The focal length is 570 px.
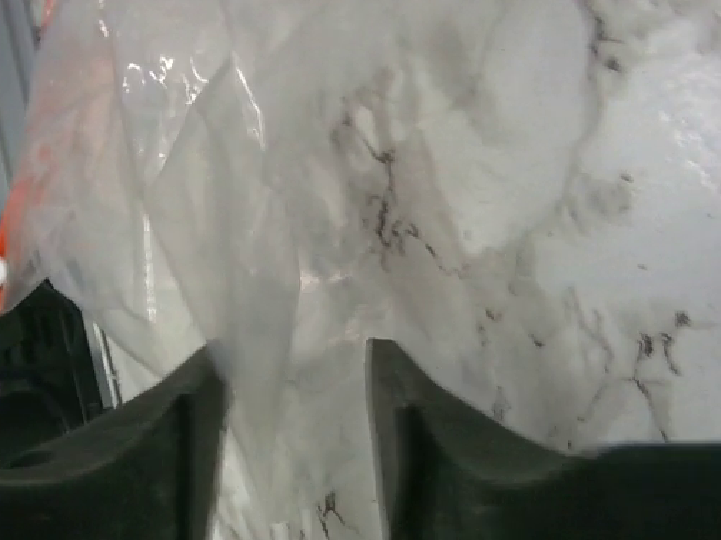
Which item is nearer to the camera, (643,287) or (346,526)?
(643,287)

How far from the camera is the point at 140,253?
0.242 m

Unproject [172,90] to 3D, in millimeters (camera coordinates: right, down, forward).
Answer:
(-78, -74, 228)

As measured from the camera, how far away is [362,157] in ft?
0.598

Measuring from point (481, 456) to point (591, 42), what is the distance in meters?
0.119

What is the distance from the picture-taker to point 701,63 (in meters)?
0.137

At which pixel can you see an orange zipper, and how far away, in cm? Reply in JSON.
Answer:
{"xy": [3, 240], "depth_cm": 28.0}

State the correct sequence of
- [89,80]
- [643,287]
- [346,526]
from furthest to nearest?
[89,80]
[346,526]
[643,287]

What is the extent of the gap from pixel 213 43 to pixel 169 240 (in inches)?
3.19

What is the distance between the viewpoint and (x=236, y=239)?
8.38 inches

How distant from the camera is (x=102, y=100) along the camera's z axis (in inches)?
9.78

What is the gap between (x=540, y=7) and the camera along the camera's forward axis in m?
0.154

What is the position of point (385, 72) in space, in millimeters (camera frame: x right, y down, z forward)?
(8, -62, 177)

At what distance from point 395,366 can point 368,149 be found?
8.6 cm

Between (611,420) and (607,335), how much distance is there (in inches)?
0.89

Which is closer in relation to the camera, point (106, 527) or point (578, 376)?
point (106, 527)

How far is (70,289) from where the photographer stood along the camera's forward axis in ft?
0.839

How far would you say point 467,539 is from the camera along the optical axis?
6.1cm
